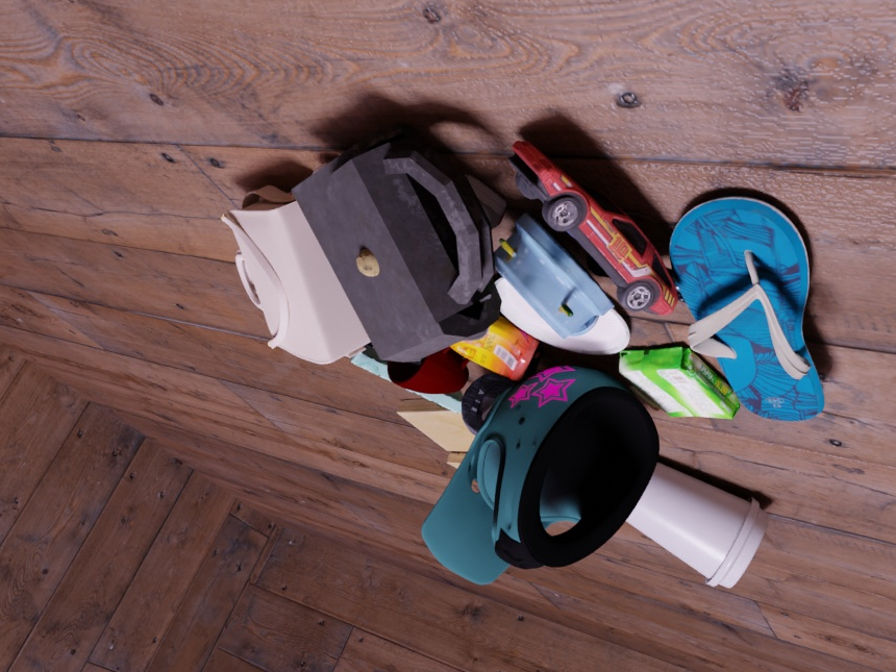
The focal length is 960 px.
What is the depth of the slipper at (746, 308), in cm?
82.5
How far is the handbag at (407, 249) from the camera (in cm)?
83.7
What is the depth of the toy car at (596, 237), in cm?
79.2
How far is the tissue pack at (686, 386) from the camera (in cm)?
103.9
